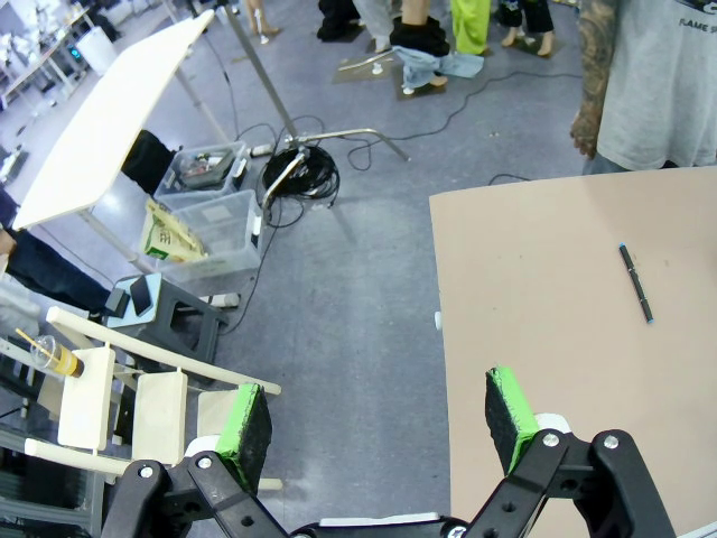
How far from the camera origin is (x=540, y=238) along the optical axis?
1.905 ft

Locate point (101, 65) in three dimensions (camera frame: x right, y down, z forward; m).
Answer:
(-3.534, -2.879, 4.271)

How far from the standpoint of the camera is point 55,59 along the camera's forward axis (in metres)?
4.21

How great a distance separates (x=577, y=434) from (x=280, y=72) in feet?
9.41

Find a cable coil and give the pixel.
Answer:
(297, 173)

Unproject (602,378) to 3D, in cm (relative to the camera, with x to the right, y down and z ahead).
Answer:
(32.4, 13.7, 46.1)

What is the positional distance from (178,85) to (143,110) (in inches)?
93.64

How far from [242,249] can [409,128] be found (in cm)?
103.9

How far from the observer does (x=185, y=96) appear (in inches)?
116.07

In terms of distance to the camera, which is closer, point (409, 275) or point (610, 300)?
point (610, 300)

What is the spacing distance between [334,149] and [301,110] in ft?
1.55

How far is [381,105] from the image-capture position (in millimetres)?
2143

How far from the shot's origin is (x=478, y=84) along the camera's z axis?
6.683 ft

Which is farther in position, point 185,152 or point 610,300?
point 185,152

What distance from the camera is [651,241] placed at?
52.4 cm

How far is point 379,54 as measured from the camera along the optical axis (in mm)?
2393

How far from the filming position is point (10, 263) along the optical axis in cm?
127.9

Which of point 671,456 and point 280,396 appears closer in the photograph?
point 671,456
